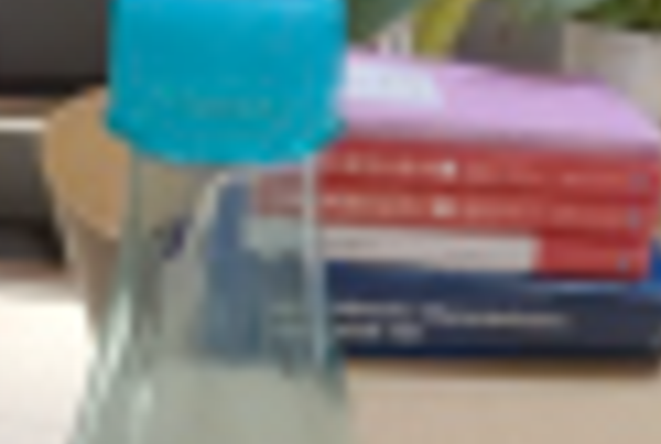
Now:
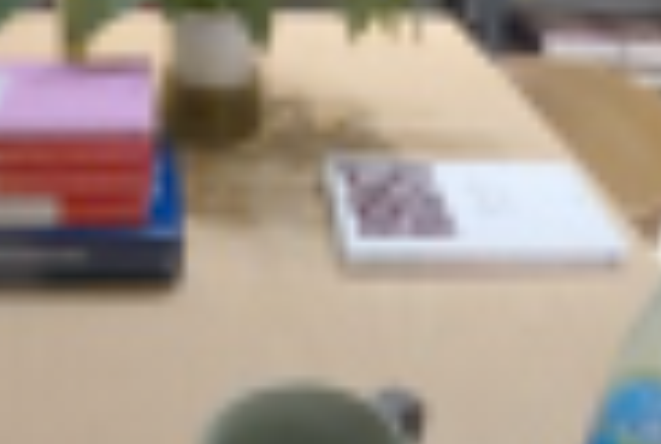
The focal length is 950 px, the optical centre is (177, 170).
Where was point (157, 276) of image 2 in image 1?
[644, 350]
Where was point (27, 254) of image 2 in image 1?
[481, 314]
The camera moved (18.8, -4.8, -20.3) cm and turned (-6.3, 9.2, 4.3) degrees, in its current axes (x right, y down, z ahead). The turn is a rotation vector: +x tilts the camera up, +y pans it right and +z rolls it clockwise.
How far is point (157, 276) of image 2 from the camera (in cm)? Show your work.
In image 1: (644, 350)
Lens distortion: too large to triangulate
Depth by eye: about 68.7 cm
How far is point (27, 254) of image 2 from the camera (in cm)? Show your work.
In image 1: (481, 314)
Lens distortion: too large to triangulate
Depth by eye: about 67.1 cm
